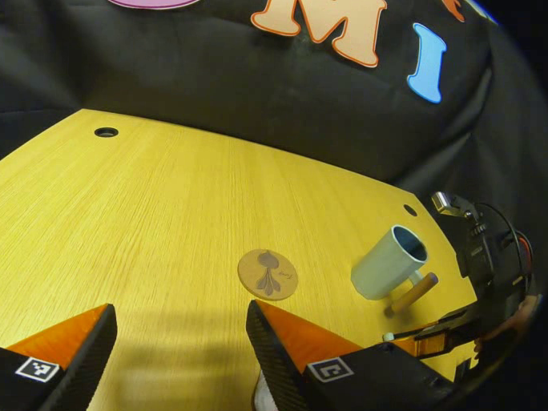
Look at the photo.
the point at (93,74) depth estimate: 0.43 meters
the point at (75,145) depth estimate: 0.37 meters
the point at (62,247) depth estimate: 0.21 meters
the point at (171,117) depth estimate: 0.57 meters
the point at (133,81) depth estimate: 0.48 meters
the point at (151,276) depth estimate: 0.24 meters
